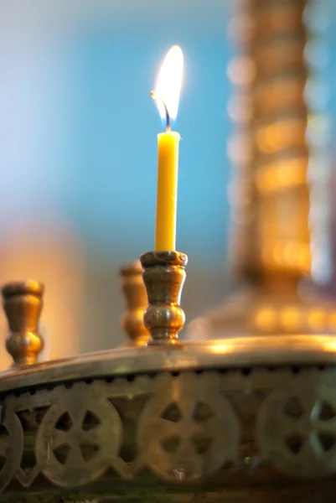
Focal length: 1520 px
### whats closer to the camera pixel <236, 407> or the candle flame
Pixel <236, 407>, I think.

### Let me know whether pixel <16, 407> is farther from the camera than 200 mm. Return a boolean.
true

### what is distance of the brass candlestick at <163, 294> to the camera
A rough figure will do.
I'd estimate 433 mm.

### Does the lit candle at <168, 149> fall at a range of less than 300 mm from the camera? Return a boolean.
false

